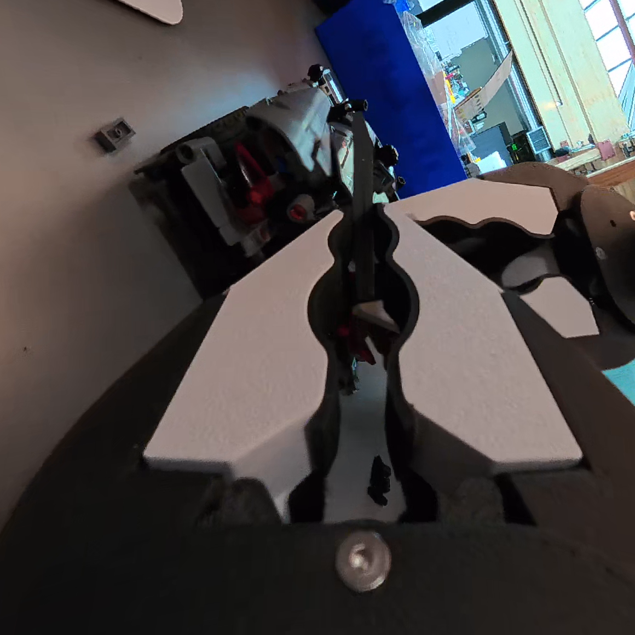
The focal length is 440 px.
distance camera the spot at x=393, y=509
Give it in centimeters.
28.8cm
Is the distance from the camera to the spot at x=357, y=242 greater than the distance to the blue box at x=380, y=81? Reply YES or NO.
NO
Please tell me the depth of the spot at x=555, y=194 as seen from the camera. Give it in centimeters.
18.4cm
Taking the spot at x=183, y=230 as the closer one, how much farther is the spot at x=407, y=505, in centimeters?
11.3cm
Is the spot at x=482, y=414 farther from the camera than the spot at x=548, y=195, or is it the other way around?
The spot at x=548, y=195
